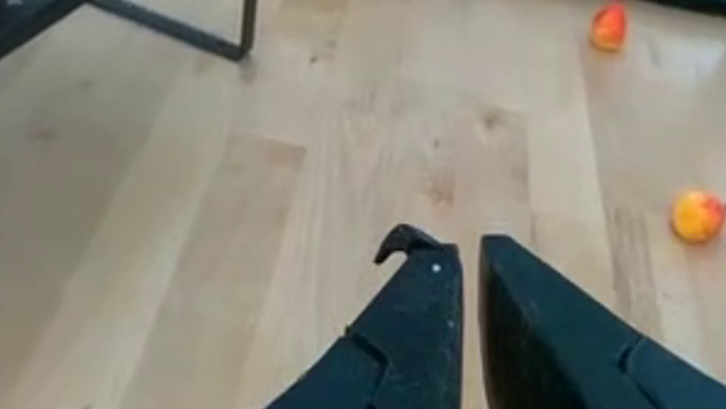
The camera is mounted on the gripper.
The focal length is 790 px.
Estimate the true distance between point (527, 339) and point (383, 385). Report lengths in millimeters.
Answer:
19mm
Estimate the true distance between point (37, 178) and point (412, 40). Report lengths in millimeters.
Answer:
283mm
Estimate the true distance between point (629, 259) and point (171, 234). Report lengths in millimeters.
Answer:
257mm
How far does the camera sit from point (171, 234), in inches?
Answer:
Somewhere near 16.6in.
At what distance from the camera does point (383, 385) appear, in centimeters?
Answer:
Its depth is about 6.7cm.
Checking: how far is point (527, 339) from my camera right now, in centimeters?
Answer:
It's about 7.9cm away.
